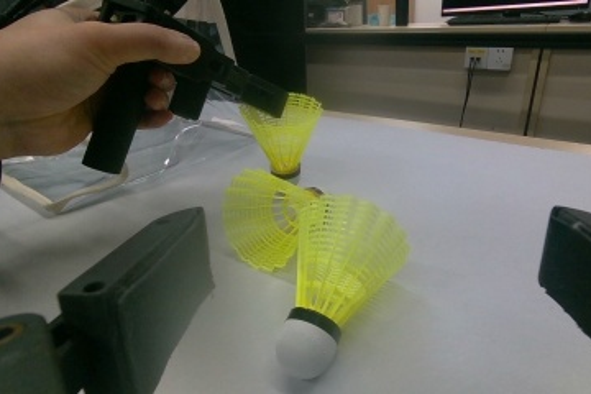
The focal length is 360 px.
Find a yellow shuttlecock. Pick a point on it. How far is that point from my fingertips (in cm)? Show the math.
Where the fingertips would meet: at (370, 223), depth ≈ 11.2 cm
Yellow shuttlecock: at (353, 245), depth ≈ 17.7 cm
Ahead = object depth - fingertip depth = 17.7 - 11.2 = 6.5 cm
Right of the fingertips ≈ -0.3 cm
Down from the fingertips ≈ 1.6 cm
Total distance = sqrt(ahead^2 + right^2 + down^2) = sqrt(6.5^2 + (-0.3)^2 + 1.6^2) = 6.7 cm
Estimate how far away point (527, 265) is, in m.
0.220
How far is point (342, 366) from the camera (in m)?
0.164
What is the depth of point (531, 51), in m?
1.298
